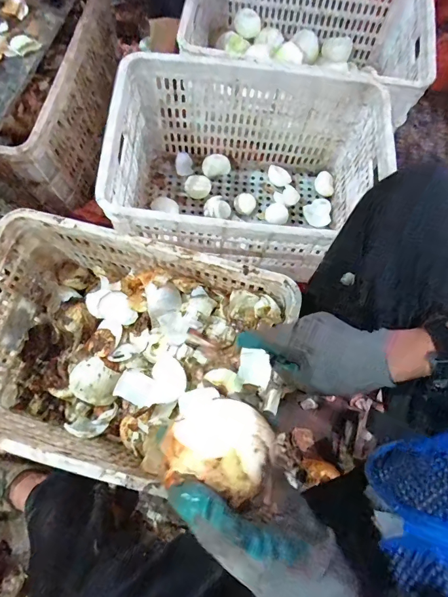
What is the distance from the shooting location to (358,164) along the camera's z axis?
2.645 ft

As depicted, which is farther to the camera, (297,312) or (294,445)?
(294,445)

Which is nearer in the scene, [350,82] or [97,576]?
[97,576]

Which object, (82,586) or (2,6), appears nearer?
(82,586)

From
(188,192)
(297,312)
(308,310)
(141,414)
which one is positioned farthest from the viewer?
(188,192)

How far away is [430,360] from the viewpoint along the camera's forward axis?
0.378 m

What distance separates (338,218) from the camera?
0.915m

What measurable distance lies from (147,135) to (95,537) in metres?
0.829

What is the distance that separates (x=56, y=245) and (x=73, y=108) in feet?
1.068

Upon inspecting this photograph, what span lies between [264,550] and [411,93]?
875 millimetres

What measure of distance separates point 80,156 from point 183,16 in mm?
374

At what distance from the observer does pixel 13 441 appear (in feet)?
1.702

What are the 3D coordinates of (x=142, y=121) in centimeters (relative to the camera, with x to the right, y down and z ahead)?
(-18.8, -40.9, 84.1)

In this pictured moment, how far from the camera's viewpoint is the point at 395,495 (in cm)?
35.8

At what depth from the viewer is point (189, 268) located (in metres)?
0.642

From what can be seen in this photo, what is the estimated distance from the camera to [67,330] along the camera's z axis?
0.721 metres

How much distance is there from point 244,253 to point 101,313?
0.293m

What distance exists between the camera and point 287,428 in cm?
79.8

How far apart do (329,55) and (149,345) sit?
0.965 m

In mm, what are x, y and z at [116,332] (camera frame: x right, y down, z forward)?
(-207, 65, 706)

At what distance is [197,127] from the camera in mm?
877

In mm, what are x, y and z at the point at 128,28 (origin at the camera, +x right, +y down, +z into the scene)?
(-307, -869, 1172)

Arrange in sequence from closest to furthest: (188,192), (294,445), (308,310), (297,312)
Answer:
(297,312) < (308,310) < (294,445) < (188,192)
